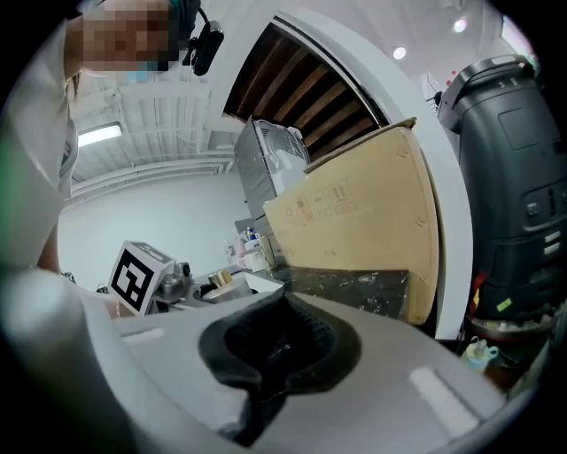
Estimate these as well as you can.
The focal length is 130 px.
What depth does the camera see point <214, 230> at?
234.7 centimeters
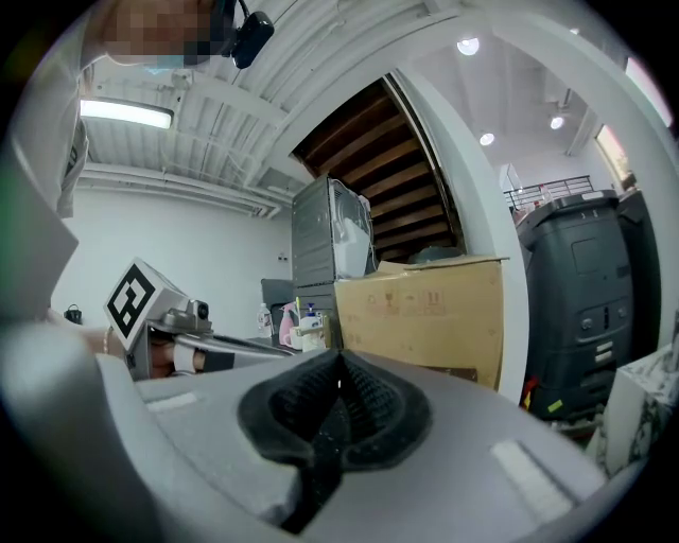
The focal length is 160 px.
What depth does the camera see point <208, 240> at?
192.1 centimeters
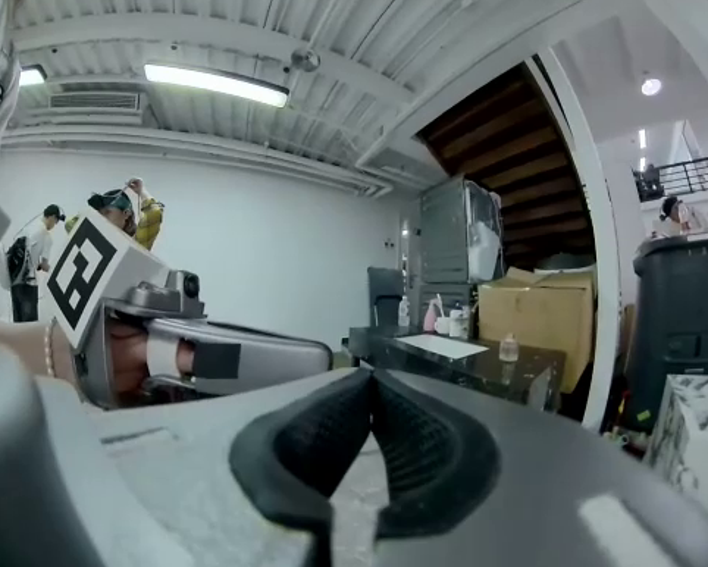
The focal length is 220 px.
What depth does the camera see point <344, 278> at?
308.1 centimeters
